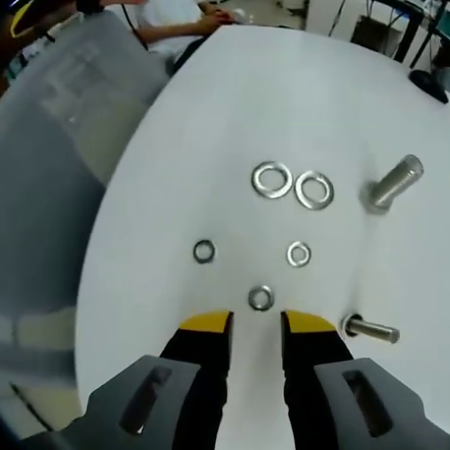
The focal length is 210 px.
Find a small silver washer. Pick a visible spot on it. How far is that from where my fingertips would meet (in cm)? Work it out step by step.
Where the fingertips would meet: pixel (255, 315), depth: about 12.5 cm
Small silver washer: pixel (272, 194), depth: about 16.9 cm
Ahead = object depth - fingertip depth = 16.9 - 12.5 = 4.4 cm
Right of the fingertips: about 1.5 cm
Down from the fingertips: about -8.3 cm
Distance = sqrt(ahead^2 + right^2 + down^2) = sqrt(4.4^2 + 1.5^2 + (-8.3)^2) = 9.5 cm
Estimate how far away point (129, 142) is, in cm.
19.8
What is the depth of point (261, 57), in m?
0.25
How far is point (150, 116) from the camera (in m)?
0.21
